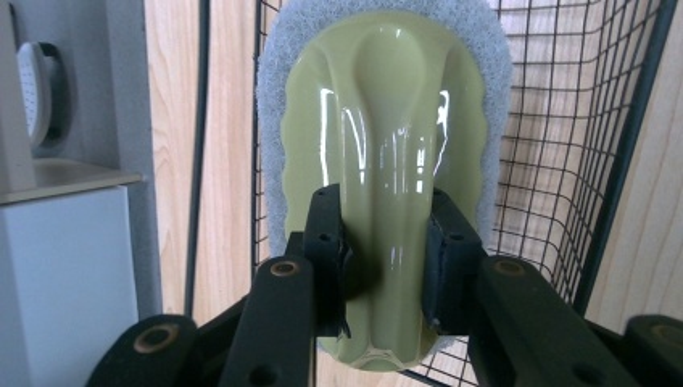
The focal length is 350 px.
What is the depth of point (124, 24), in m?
1.202
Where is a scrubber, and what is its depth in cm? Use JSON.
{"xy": [385, 71], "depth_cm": 7.8}
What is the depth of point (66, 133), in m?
1.494
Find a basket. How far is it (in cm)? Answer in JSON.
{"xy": [587, 44], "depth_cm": 16.7}
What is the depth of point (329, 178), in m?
0.098
